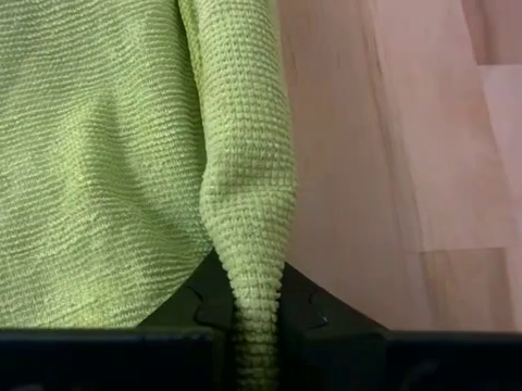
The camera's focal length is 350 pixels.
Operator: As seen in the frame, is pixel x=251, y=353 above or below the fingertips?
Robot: below
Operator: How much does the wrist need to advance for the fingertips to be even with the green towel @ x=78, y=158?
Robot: 0.7 centimetres
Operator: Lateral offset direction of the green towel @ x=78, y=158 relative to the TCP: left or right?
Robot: left
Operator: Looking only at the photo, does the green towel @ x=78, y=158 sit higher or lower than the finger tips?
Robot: higher
